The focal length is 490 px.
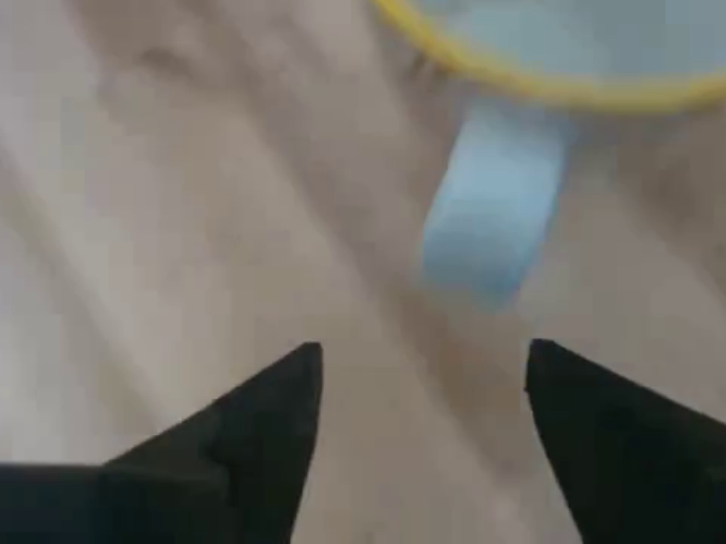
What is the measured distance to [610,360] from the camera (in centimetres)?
14.8

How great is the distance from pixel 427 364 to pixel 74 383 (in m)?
0.125

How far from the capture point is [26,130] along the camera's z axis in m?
0.185

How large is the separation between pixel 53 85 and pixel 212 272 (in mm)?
96

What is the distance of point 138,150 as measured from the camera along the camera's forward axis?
0.582 feet

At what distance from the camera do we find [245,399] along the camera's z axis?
75 mm

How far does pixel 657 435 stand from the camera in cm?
6.3

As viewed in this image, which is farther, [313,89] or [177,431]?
[313,89]

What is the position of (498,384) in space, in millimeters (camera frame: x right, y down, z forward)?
(43, 35, 153)

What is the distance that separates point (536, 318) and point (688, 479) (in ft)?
0.315

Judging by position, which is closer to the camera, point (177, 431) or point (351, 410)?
point (177, 431)

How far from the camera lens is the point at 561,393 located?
8.8 centimetres

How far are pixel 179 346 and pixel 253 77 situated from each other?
0.318ft

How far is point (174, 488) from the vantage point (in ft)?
0.145

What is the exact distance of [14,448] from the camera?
17.6cm

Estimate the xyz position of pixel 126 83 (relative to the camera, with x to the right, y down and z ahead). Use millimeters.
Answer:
(-86, -69, 180)

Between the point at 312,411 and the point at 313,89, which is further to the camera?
the point at 313,89

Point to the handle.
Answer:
(498, 212)
